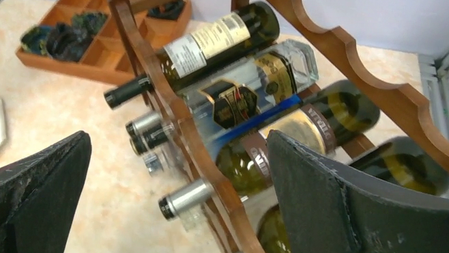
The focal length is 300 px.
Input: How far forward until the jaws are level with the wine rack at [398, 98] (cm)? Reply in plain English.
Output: The approach-axis offset between the TCP and the wine rack at [398, 98] is 10.4 centimeters.
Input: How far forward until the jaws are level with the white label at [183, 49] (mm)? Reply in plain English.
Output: The approach-axis offset between the TCP and the white label at [183, 49] is 257 millimeters.
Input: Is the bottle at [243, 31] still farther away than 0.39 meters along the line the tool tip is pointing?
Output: no
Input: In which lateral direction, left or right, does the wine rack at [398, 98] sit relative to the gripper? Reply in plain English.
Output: For alignment with the wine rack at [398, 98], the direction of travel is right.
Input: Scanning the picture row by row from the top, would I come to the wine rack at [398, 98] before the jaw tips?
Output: Yes.
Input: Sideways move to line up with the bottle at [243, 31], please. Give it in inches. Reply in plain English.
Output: The left-right offset of the bottle at [243, 31] with respect to the end effector is 3.6 inches right.
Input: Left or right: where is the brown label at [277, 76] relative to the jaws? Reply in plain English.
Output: With the gripper as reference, the brown label at [277, 76] sits to the right.
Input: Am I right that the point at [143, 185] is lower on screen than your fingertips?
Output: Yes.
